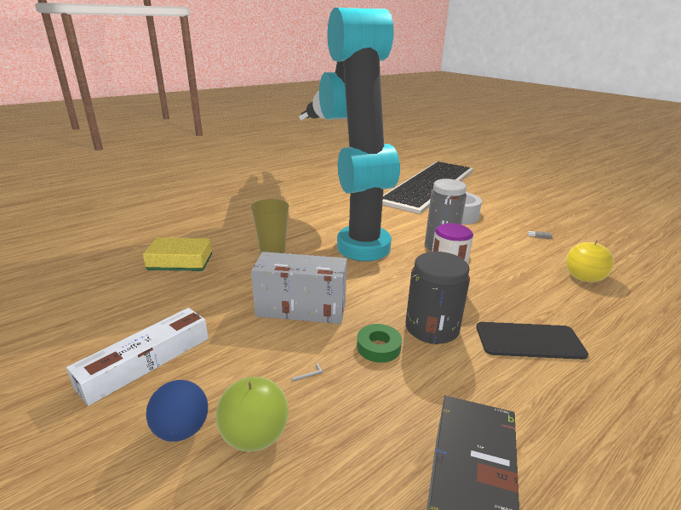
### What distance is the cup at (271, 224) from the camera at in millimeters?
roughly 875 mm

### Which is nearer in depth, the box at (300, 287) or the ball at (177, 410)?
the ball

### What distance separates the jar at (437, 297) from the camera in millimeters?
roughly 638 mm

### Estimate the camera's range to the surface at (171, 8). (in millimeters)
roughly 1544 mm

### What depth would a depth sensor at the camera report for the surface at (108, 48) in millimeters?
roughly 2447 mm

